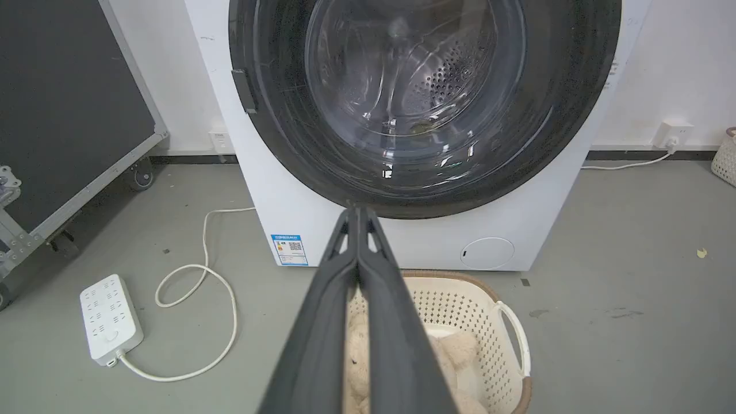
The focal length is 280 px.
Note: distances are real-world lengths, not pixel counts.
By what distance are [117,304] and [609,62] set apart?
1041 mm

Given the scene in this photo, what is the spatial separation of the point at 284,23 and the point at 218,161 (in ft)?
3.248

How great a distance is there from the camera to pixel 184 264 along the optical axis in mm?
777

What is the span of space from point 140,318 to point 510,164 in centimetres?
86.6

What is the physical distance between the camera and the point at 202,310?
0.659m

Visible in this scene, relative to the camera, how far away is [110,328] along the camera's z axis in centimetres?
60.4

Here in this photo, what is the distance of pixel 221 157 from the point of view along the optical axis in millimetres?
1191

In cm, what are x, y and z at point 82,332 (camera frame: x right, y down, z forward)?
(-67.3, 31.5, 63.0)

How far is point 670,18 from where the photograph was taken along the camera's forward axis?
2.454 ft

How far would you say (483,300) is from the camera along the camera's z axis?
1.624 ft

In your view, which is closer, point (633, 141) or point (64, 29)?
point (64, 29)

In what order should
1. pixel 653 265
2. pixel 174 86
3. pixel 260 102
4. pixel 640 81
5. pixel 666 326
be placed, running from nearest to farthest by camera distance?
pixel 260 102
pixel 666 326
pixel 653 265
pixel 640 81
pixel 174 86

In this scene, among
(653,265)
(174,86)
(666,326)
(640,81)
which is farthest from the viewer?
(174,86)

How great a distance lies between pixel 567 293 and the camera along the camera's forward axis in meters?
0.640

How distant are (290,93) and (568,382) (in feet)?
2.304

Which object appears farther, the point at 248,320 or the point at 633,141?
the point at 633,141

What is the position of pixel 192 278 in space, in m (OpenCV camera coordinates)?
(-0.460, 0.206, 0.735)

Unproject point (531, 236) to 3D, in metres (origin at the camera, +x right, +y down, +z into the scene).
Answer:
(0.344, 0.077, 0.583)

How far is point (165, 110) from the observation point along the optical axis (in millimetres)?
1074

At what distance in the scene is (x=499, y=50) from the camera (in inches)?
15.75

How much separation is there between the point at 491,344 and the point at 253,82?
0.568 metres

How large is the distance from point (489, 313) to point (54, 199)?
109.6 cm

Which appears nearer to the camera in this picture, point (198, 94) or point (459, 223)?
point (459, 223)
